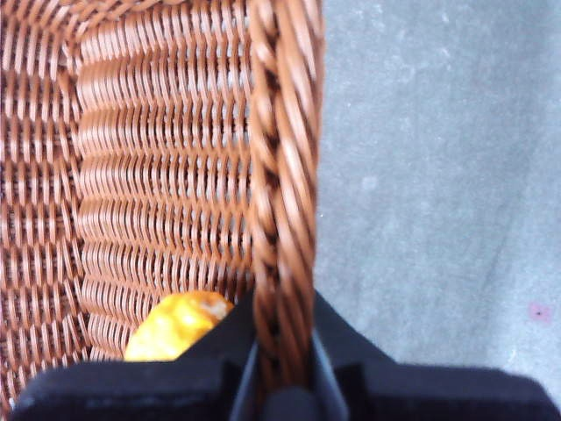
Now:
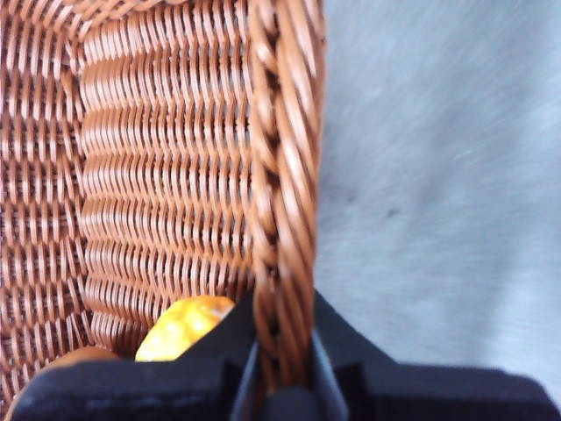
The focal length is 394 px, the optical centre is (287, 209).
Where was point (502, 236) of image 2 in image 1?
[353, 266]
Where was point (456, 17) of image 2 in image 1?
hidden
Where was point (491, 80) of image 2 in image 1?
[334, 160]
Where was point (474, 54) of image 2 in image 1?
[323, 144]
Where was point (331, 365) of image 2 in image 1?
on the gripper
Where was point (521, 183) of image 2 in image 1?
[360, 228]
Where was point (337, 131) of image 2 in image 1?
hidden
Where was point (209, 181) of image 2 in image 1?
moved
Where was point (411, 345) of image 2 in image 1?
hidden
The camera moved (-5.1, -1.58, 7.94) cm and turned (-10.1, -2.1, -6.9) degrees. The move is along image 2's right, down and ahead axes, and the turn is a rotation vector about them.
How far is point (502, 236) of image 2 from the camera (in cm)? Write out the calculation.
Match in image 1: (353, 266)
Lens distortion: small
Corrected for the turn = (353, 266) rotated by (10.1, 2.1, 6.9) degrees = (364, 205)
Shift in x = 364 − 502 = -138 px
Pixels from centre = 364 − 287 = 77 px
Depth = (focal length × move right − pixels from centre × move ahead) ÷ shift = (394 × (-5.1) − 77 × 7.94) ÷ (-138) = (-2009.4 − 611.38) ÷ (-138) = -2620.78 ÷ (-138) = 19.0 cm
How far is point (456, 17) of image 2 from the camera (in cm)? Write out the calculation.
Match in image 1: hidden, so can't triangulate
Depth by eye ≈ 21.5 cm
